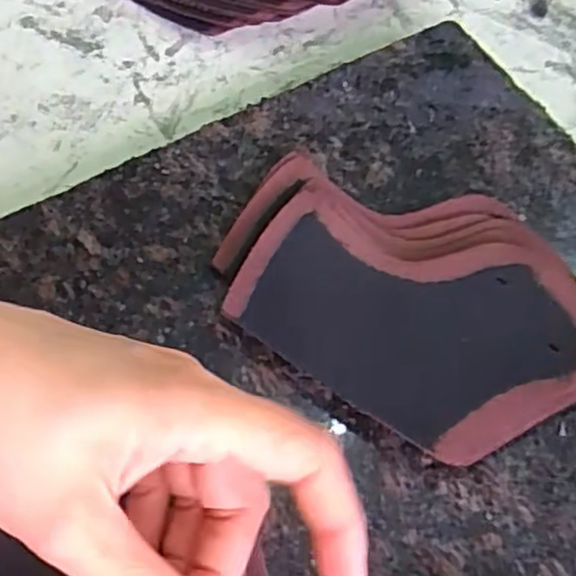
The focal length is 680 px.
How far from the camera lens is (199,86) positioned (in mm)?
387

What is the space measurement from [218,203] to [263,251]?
44 mm

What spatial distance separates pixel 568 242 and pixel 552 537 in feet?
0.433

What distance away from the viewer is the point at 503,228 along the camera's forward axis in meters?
0.326

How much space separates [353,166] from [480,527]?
171 mm

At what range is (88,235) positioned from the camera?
316mm

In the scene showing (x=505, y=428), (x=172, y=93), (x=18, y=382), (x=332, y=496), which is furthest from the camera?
(x=172, y=93)

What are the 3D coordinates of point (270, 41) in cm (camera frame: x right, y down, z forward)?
(-1.1, -14.8, 40.5)

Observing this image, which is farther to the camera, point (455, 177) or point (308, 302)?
point (455, 177)

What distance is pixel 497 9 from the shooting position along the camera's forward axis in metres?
0.424

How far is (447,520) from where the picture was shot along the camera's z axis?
27.9cm

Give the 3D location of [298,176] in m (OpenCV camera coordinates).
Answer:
(0.004, -0.054, 0.329)

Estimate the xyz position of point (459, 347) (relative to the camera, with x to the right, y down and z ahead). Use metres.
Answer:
(0.068, 0.024, 0.291)

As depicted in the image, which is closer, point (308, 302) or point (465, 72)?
point (308, 302)

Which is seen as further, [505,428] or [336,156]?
[336,156]

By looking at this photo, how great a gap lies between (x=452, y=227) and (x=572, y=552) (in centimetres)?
13.9

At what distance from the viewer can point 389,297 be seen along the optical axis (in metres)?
0.301

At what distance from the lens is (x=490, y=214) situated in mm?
333

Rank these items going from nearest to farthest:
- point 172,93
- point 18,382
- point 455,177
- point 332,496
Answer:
point 18,382 → point 332,496 → point 455,177 → point 172,93

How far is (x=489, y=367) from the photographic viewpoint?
0.287 meters

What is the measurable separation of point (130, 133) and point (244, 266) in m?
0.127

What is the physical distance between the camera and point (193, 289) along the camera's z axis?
311mm
